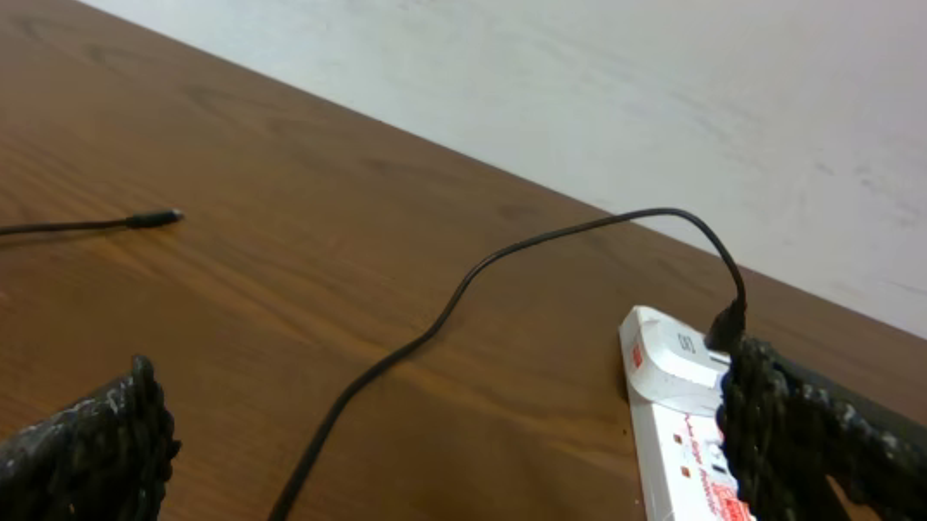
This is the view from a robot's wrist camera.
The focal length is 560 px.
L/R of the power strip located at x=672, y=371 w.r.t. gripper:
right
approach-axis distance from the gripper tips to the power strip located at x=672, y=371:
18.3 cm
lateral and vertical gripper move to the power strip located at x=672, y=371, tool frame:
right by 13.8 cm, down by 14.9 cm
